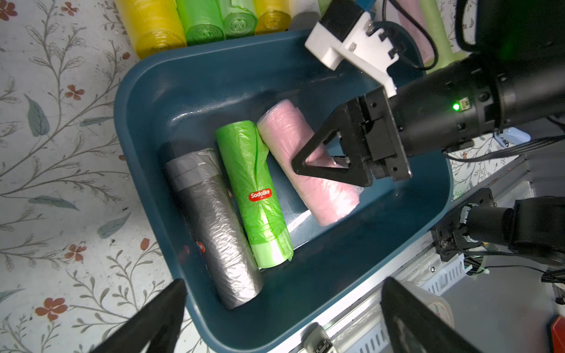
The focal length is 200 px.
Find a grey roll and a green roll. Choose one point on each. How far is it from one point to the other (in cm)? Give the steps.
Grey roll: at (214, 220), depth ≈ 18.6 cm
Green roll: at (257, 189), depth ≈ 20.0 cm
Offset in the image plane ≈ 4.7 cm
Depth offset = 20.0 - 18.6 = 1.4 cm
Total distance = √(offset in the image plane² + depth offset²) = √(4.7² + 1.4²) = 4.9 cm
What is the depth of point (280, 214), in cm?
21.5
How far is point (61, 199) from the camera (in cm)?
18.0
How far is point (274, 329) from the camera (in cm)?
17.8
